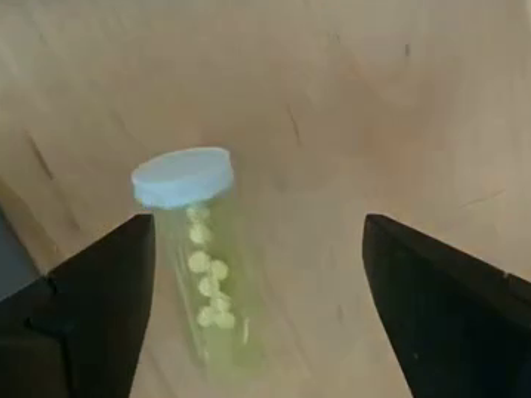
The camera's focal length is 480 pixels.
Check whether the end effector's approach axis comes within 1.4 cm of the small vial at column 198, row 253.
No
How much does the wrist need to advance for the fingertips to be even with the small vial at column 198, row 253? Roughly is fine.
Estimated 3 cm.
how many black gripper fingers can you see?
there are two black gripper fingers.
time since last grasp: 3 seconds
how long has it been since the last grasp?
3 seconds
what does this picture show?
a clear tube with a pale cap and small round yellowish pieces inside is lying on a light wooden surface, with black gripper fingers at the edges.
